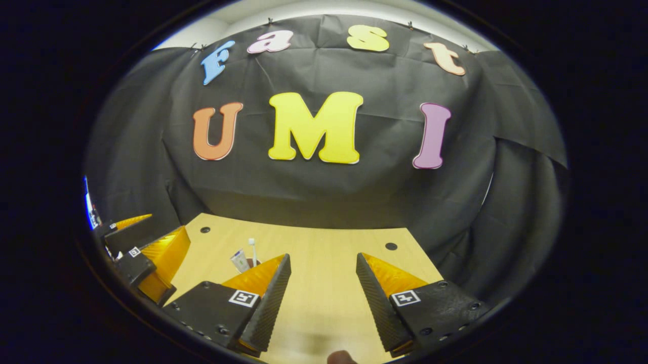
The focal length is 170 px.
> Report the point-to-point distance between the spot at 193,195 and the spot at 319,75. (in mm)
913
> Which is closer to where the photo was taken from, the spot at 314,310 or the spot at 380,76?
spot at 314,310
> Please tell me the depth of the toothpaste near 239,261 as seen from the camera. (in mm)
288
